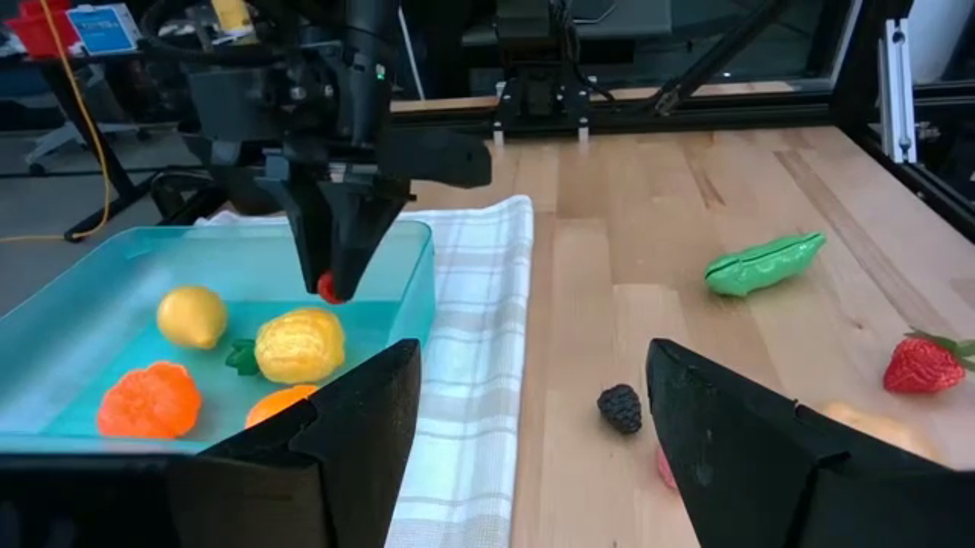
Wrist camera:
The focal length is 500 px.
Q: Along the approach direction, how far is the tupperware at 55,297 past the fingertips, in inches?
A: 8.1 inches
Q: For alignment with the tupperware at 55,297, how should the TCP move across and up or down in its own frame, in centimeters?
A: 30.4 centimeters left and 6.8 centimeters down
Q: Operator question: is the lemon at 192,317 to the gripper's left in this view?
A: Yes
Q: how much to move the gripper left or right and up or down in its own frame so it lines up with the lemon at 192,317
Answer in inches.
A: 8.5 inches left and 3.3 inches down
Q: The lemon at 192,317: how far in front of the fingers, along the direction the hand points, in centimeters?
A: 20.9 centimeters
